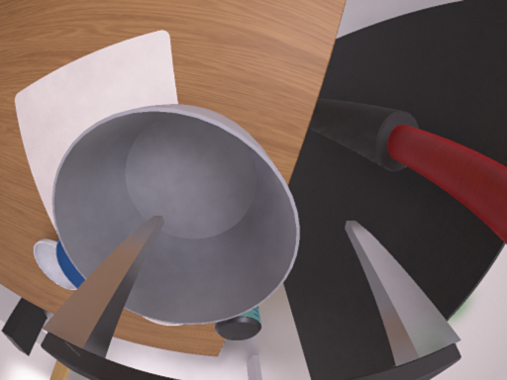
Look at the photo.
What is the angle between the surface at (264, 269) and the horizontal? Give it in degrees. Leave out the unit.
89
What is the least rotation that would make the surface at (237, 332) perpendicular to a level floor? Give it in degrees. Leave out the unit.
90
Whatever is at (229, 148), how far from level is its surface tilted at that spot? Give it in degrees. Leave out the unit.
0
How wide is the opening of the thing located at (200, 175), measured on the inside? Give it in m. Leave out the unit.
0.20
